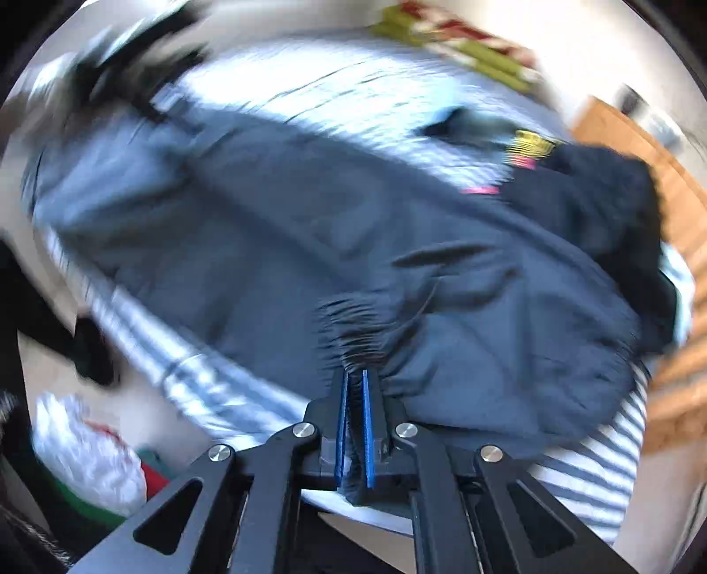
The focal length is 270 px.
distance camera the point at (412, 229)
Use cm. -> About 20.4 centimeters.
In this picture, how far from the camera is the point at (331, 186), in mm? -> About 219 millimeters.
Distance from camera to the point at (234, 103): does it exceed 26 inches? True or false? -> False.
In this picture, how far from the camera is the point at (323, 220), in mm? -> About 201 millimeters.
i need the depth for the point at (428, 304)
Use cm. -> About 17.3 centimeters.
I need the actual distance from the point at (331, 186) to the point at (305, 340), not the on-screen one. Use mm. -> About 136 millimeters.
